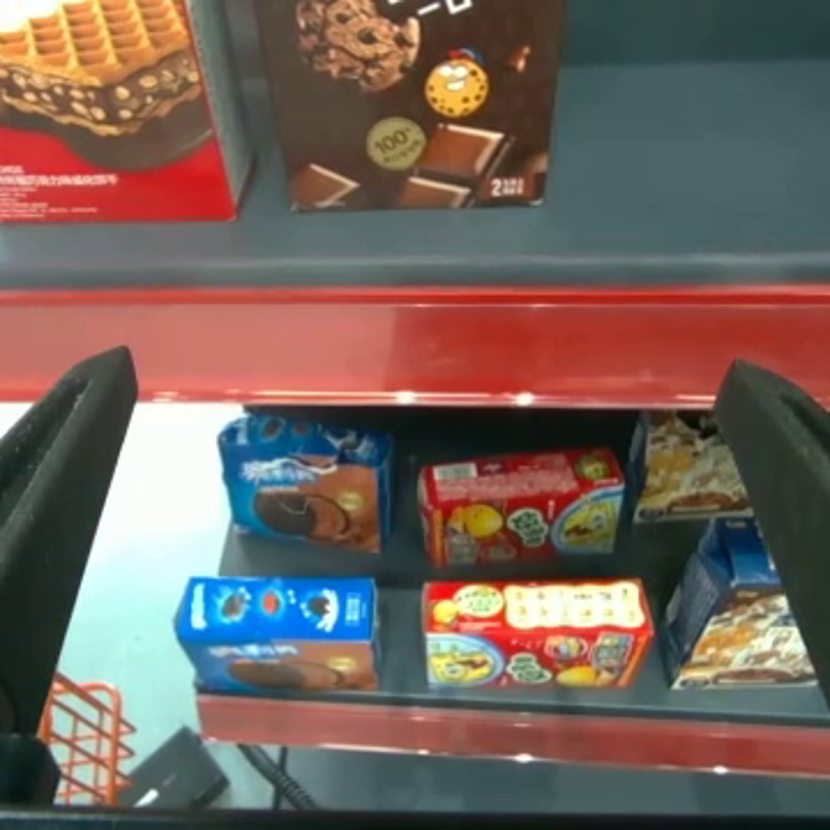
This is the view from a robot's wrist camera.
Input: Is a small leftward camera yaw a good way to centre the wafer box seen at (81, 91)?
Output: yes
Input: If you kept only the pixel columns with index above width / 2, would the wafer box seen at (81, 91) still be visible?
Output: no
